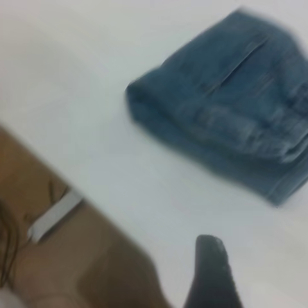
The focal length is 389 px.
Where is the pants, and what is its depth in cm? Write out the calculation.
Position in the image: (246, 108)
Edges: (196, 160), (293, 39)
Size in pixels = sqrt((293 - 196)^2 + (160 - 39)^2) = 155 px
Physical size: about 21.4 cm
Depth = focal length * physical size / size in pixels = 389 * 21.4 / 155 = 53.7 cm
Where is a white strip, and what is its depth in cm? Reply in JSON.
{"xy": [54, 215], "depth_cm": 125.3}
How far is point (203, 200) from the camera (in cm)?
47.7
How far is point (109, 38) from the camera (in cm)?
66.8
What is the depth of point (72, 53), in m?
0.66
